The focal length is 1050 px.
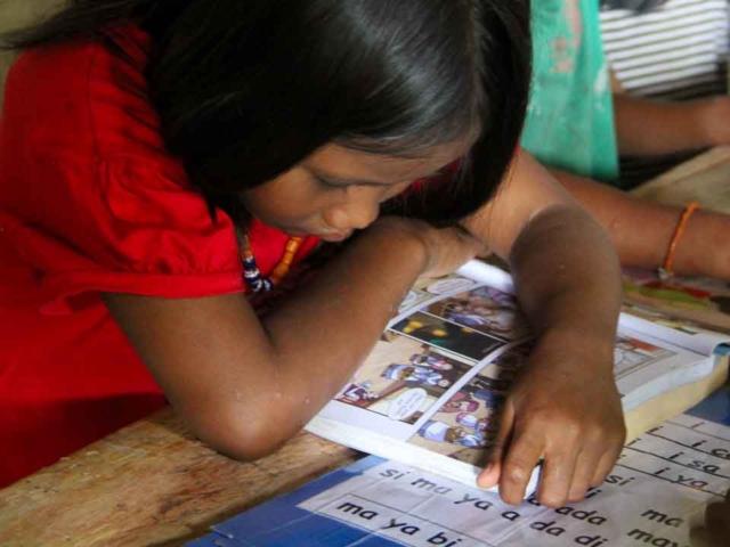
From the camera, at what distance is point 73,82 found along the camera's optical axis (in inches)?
31.0

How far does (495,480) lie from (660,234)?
1.46 feet

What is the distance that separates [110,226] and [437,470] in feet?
0.95

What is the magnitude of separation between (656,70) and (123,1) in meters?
1.17

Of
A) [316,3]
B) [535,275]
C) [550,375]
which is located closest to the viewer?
[316,3]

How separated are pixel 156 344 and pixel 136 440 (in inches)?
2.8

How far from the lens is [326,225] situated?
2.55 feet

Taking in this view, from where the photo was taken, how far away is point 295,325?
0.79m

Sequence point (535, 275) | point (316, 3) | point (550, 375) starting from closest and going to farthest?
point (316, 3)
point (550, 375)
point (535, 275)

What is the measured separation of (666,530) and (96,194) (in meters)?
0.45

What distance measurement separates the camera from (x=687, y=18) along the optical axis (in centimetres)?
177

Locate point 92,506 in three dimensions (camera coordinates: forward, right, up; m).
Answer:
(0.68, -0.18, -0.15)

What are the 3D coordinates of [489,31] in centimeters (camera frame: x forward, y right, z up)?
(72, 9, 17)

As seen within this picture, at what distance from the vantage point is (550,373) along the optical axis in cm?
76

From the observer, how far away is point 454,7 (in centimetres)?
67

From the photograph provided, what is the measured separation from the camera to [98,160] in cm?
75

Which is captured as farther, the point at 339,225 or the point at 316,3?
the point at 339,225

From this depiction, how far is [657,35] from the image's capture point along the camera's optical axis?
5.75ft

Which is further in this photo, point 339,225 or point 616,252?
point 616,252

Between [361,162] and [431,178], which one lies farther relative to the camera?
[431,178]

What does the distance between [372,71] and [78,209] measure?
25 centimetres

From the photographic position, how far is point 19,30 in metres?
1.03

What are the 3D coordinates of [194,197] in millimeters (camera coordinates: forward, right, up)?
(784, -127, 57)
